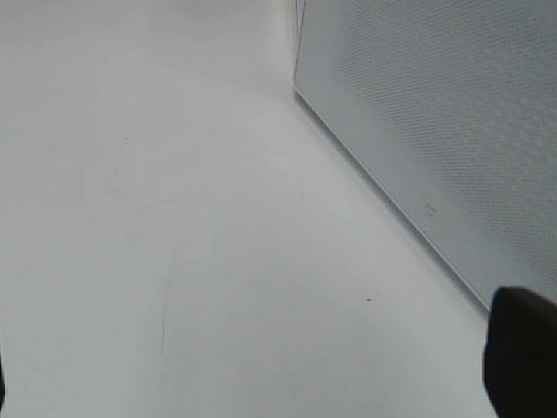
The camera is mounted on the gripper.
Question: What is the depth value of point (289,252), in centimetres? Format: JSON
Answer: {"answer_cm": 44.0}

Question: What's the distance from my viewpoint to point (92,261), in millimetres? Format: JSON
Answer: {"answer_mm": 422}

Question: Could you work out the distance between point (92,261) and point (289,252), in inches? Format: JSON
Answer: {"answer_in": 5.3}

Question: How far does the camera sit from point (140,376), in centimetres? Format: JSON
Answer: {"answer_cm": 37.2}

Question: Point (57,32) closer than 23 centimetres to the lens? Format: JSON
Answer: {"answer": false}

